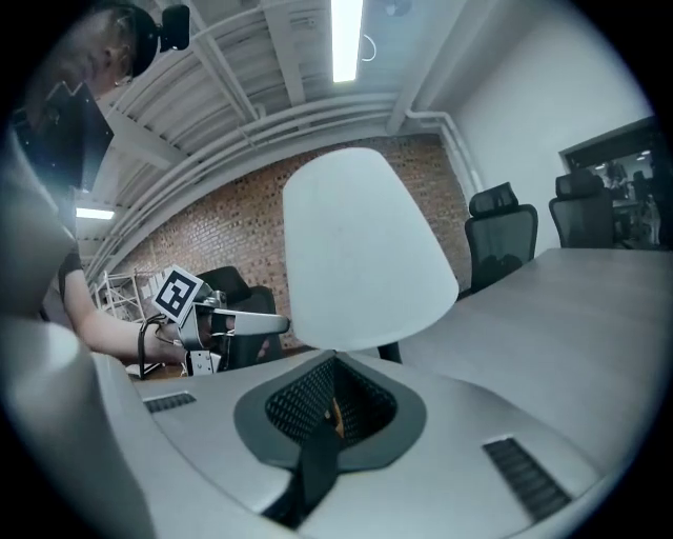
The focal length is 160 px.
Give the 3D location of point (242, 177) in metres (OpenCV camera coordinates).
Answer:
(-1.180, -1.159, 1.684)

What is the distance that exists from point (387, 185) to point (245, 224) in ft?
6.586

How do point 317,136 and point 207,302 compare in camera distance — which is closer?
point 207,302

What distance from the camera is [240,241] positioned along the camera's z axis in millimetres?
1740

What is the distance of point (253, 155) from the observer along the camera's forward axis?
1629mm

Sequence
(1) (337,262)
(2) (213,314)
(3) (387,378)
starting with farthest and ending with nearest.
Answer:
(2) (213,314) > (1) (337,262) > (3) (387,378)

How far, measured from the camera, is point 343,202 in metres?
0.123

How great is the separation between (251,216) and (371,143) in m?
1.739

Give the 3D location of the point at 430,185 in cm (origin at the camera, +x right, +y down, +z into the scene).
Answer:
(121.1, -104.9, 169.8)

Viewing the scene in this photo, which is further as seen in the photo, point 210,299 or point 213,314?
point 210,299

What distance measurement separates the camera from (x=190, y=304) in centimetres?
15.5

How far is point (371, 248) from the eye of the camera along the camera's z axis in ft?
0.371

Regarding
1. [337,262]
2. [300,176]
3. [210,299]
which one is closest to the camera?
[337,262]

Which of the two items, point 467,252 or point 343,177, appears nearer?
point 343,177

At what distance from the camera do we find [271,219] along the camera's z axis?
1727mm

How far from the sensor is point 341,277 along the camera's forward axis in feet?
0.380

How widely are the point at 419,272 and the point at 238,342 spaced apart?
0.824ft

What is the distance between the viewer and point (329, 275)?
120 mm

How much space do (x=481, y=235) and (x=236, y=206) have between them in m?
2.428

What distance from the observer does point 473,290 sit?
2.973 feet

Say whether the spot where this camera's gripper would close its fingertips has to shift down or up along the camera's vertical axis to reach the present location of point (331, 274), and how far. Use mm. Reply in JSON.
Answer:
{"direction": "up", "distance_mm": 49}

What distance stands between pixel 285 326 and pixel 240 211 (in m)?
2.012

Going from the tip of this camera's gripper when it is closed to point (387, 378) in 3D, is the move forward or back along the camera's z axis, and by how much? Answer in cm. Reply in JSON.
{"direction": "back", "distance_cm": 3.6}

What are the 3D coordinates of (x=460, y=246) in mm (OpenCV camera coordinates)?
(1630, -282, 1745)

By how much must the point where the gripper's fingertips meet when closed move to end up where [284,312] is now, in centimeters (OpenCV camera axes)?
(-59.6, 46.7, 169.1)

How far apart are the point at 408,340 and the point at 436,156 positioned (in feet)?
8.051

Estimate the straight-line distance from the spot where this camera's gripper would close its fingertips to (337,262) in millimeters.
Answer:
59
